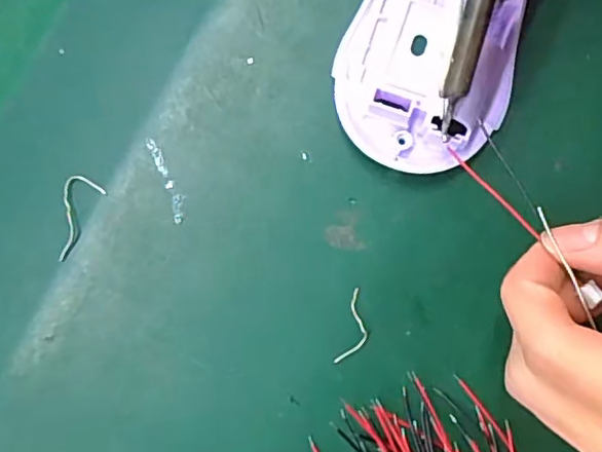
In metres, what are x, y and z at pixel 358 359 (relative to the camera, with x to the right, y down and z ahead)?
(0.020, 0.046, 0.207)

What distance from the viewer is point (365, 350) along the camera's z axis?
0.207 meters

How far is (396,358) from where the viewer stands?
207 millimetres

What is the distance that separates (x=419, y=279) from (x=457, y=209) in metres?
0.029

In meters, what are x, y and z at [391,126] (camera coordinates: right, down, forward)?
(0.032, -0.035, 0.214)

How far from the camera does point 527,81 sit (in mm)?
223

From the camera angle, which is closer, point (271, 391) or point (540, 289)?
point (540, 289)

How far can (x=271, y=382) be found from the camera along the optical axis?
0.677 feet

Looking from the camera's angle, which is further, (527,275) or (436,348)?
(436,348)

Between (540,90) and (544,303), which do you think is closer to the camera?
(544,303)

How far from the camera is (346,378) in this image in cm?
20.6

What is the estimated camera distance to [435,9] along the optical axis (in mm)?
224

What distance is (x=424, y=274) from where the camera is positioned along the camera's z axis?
213 millimetres

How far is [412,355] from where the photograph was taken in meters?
0.208

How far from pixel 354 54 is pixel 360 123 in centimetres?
2.8

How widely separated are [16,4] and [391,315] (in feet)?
0.607

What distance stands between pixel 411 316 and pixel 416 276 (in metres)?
0.014

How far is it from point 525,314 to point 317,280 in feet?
0.234

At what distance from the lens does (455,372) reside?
20.7cm

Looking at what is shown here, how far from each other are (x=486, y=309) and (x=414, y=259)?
0.030 metres

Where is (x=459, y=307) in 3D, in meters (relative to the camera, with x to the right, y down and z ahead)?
(0.056, 0.029, 0.210)
